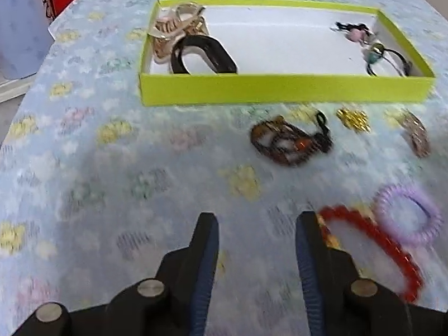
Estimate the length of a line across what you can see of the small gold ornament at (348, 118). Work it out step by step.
True size ≈ 3.0 cm
Edges: (336, 115), (369, 124)
Apparent size = √((369 − 336)² + (124 − 115)²) = 34 px
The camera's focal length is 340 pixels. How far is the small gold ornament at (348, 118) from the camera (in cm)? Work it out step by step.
Depth = focal length × true size / apparent size = 340 × 3.0 / 34 = 30.0 cm
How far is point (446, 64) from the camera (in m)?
0.393
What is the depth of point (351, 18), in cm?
40.5
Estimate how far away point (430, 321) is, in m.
0.067
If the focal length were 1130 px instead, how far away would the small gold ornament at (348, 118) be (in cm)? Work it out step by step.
Depth = focal length × true size / apparent size = 1130 × 3.0 / 34 = 99.7 cm
